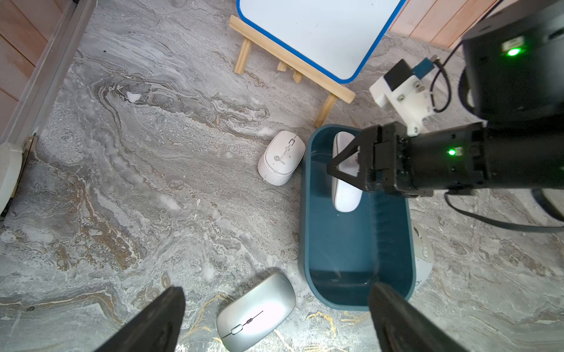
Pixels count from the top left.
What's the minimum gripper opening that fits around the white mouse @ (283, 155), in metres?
Approximately 0.055 m.

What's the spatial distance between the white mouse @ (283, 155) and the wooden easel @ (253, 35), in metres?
Approximately 0.177 m.

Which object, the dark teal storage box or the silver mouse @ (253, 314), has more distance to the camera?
The dark teal storage box.

